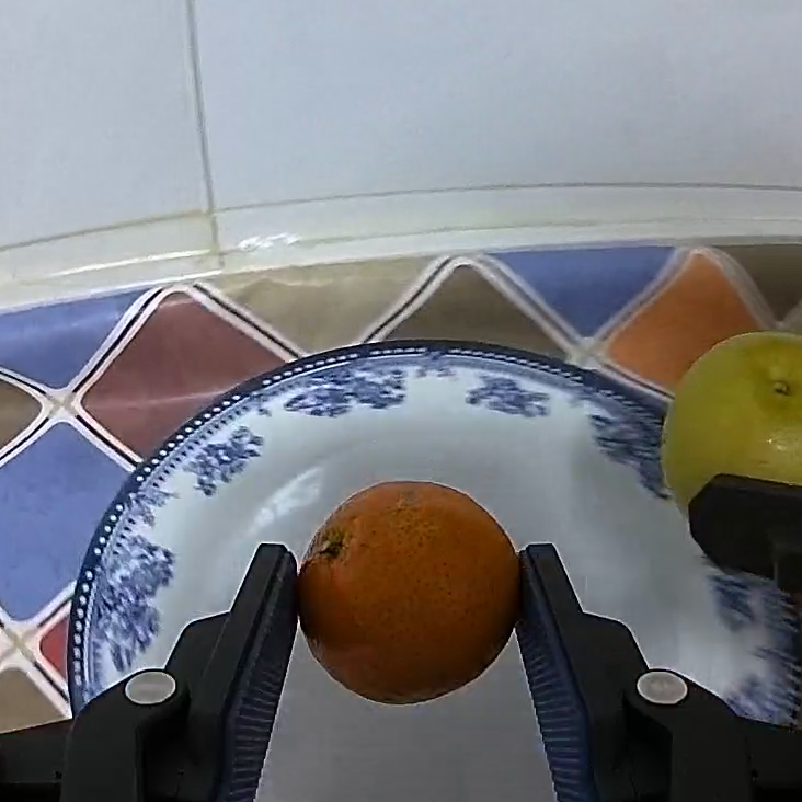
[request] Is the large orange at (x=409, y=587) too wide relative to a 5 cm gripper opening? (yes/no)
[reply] no
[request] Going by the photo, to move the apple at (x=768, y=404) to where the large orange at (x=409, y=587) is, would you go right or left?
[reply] left
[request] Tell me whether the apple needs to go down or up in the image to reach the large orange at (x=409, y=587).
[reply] down
